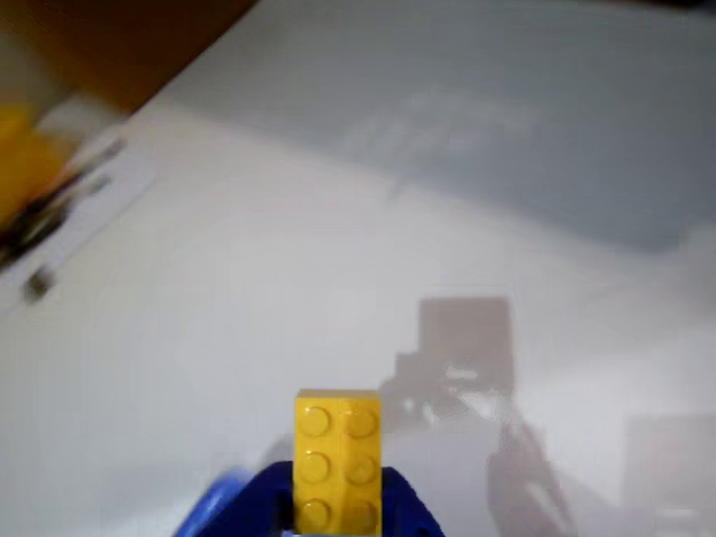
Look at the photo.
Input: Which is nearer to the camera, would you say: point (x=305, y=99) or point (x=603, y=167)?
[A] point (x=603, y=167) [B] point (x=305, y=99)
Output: [A]
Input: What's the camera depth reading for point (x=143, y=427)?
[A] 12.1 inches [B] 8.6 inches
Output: [B]
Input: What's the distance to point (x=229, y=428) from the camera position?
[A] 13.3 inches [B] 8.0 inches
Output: [B]
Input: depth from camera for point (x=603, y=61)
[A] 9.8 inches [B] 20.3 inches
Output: [A]
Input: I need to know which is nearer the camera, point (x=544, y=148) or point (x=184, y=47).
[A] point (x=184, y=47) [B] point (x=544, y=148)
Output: [B]
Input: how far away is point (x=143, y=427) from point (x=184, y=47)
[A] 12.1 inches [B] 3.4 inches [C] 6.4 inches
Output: [A]
